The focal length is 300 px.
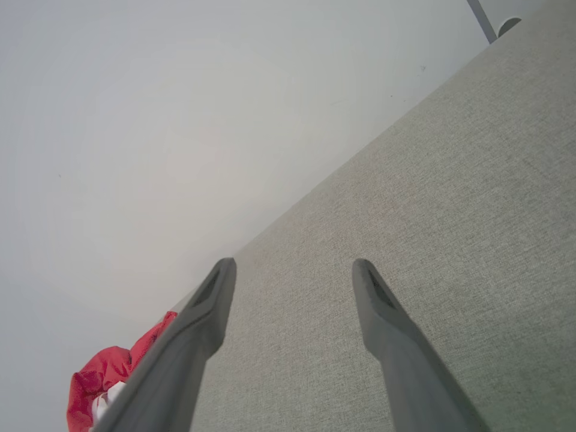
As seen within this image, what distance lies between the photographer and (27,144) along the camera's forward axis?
1.976 feet

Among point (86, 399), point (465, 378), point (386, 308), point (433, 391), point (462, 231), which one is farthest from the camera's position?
point (86, 399)

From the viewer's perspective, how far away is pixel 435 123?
0.961ft

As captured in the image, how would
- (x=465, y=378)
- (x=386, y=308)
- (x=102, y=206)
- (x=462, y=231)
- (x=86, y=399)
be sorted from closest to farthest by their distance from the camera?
1. (x=386, y=308)
2. (x=465, y=378)
3. (x=462, y=231)
4. (x=86, y=399)
5. (x=102, y=206)

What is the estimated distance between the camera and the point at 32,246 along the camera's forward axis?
74.5 centimetres

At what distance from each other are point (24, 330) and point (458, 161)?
1.221 m

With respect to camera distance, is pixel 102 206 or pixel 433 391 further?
pixel 102 206

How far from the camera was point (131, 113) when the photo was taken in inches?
22.18

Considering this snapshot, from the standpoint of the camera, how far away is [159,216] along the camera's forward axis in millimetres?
694

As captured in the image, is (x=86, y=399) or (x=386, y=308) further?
(x=86, y=399)

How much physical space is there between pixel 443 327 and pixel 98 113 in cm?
65.5

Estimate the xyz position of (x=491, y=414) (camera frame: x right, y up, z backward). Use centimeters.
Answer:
(9.3, -9.1, -13.2)

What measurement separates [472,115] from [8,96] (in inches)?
30.17

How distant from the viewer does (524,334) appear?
0.457 ft

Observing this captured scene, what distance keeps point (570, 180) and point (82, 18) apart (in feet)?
2.184

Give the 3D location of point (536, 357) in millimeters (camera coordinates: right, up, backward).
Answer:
(113, -64, -131)

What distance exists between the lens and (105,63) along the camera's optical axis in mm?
517

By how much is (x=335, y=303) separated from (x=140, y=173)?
1.807 ft

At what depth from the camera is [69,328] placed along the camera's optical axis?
918 millimetres

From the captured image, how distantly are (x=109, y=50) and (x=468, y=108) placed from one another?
561 millimetres

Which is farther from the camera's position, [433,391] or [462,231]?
[462,231]

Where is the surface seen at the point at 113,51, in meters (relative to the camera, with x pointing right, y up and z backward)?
(-0.301, 0.284, -0.506)

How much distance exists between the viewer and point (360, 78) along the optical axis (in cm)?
51.7
